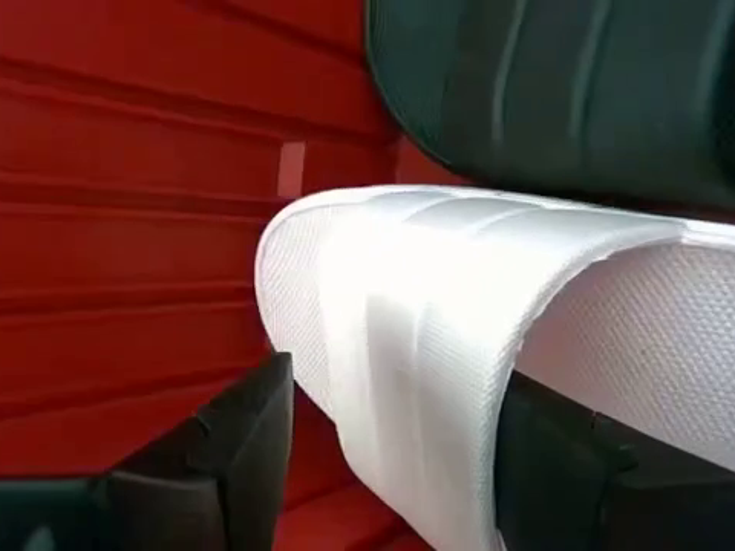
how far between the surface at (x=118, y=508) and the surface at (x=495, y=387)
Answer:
6.4cm
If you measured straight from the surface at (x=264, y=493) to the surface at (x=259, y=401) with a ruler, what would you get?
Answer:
1.5cm
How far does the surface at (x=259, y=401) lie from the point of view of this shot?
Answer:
7.7cm
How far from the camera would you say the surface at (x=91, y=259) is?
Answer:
14.0cm
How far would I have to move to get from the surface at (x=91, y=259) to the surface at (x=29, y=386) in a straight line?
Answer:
3.9cm
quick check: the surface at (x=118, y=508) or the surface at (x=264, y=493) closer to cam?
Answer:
the surface at (x=118, y=508)
